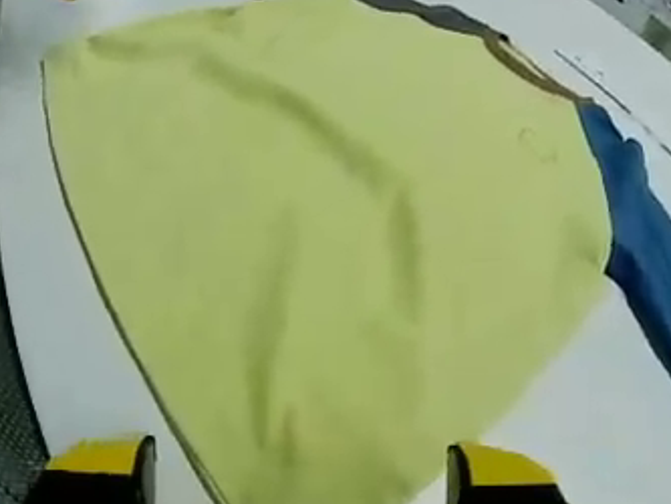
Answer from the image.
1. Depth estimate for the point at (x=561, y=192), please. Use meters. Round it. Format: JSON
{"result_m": 0.25}
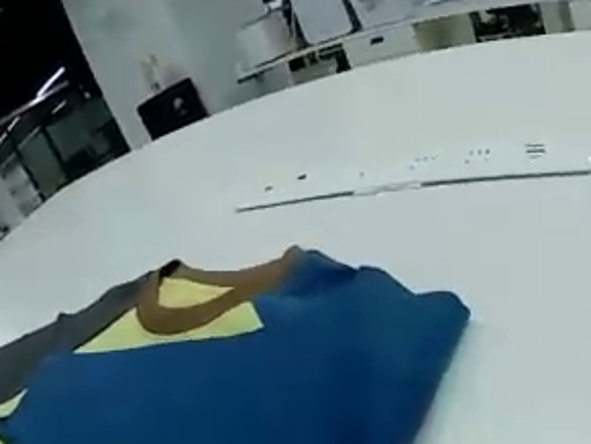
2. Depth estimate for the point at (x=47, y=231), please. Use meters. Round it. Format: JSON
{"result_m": 0.85}
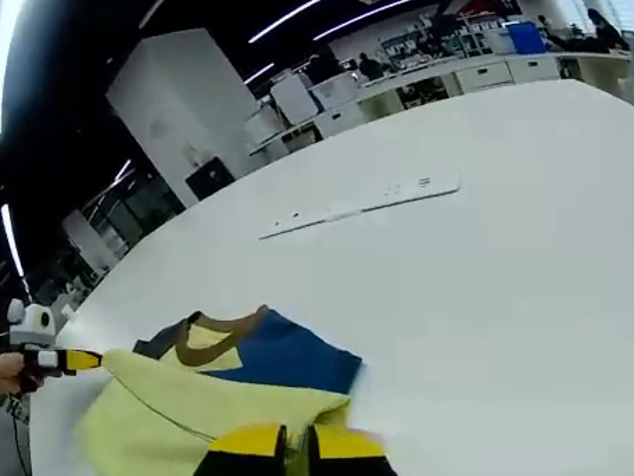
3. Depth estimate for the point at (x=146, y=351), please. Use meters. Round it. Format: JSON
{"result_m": 0.32}
